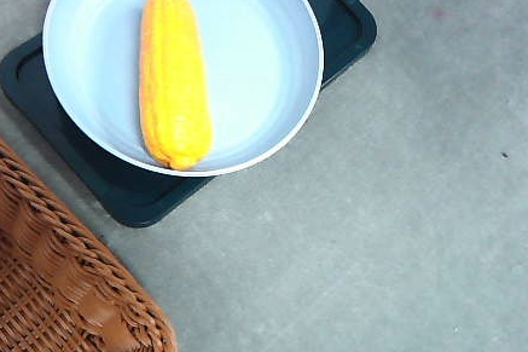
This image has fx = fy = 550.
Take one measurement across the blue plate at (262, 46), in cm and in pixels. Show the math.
True size ≈ 19.5 cm
Opposite edges: (47, 71), (321, 71)
Apparent size = 321 - 47 = 274 px
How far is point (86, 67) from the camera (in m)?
0.405
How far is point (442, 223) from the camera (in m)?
0.427
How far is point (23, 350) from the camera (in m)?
0.354
